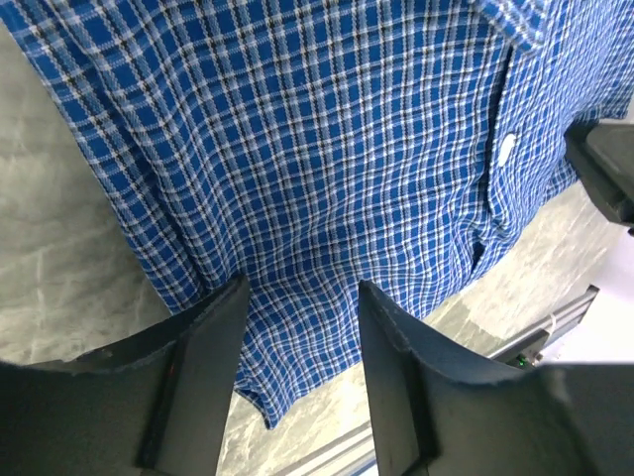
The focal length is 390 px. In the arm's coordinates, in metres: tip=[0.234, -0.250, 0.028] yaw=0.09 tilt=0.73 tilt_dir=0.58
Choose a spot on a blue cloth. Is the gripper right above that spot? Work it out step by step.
Blue cloth: at (327, 149)
Where the gripper would land: (294, 282)
Gap right in the picture ≈ 0.012 m
Gap up in the picture ≈ 0.053 m
Picture right, in the arm's axes = (cos(yaw), sin(yaw)) = (cos(0.09), sin(0.09)) = (0.996, 0.090)
Picture up, in the arm's axes = (-sin(yaw), cos(yaw)) = (-0.090, 0.996)
Move = gap right · picture right + gap up · picture up = 0.012 · (0.996, 0.090) + 0.053 · (-0.090, 0.996) = (0.007, 0.054) m
Goal = tip + move = (0.234, -0.250) + (0.007, 0.054) = (0.241, -0.196) m
Length of the move = √(0.007² + 0.054²) = 0.054 m
Lined up (within 0.02 m)? 0.054 ≥ 0.02, so no
